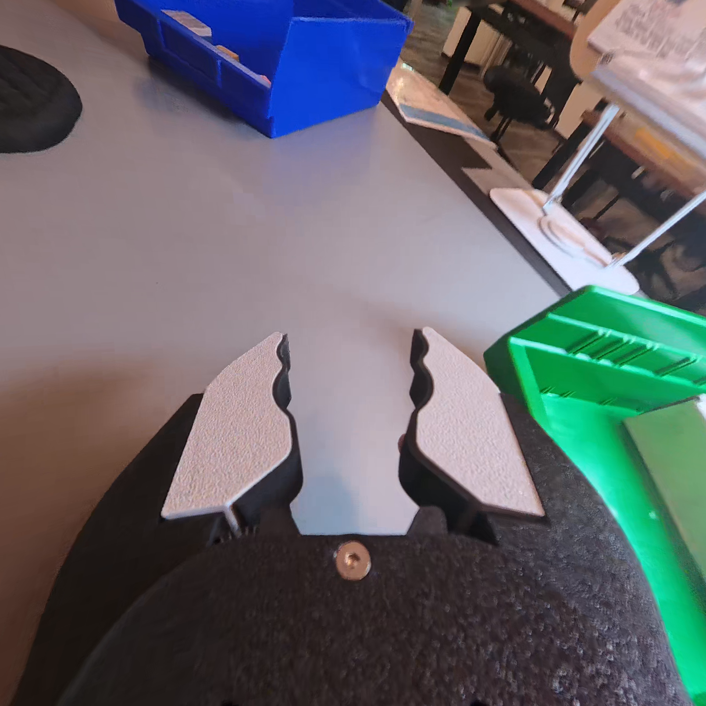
How much distance separates the camera from the green bin located at 596,412? Measure in inches. Use a full sentence.
=> Relative to the camera, the green bin located at 596,412 sits at a depth of 10.5 inches.
Estimate the camera's range to the grey table located at 267,236. Measure in inches. Use a full sentence.
=> Relative to the camera, the grey table located at 267,236 sits at a depth of 10.1 inches.
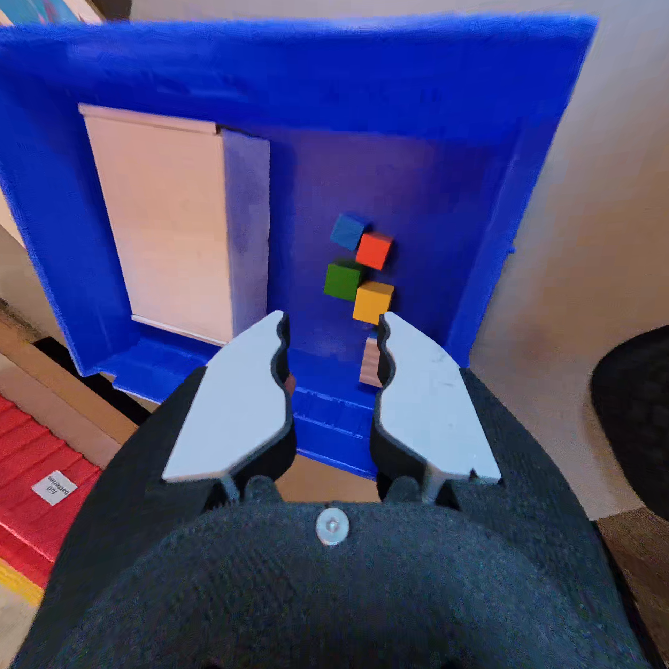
How much distance separates the camera from the red case located at 32,489? Measure in inches. Use a full sentence.
=> Relative to the camera, the red case located at 32,489 sits at a depth of 14.9 inches.
Estimate the camera's range to the closed white mailer box located at 163,224. Measure in inches. Use a full sentence.
=> Relative to the camera, the closed white mailer box located at 163,224 sits at a depth of 7.9 inches.
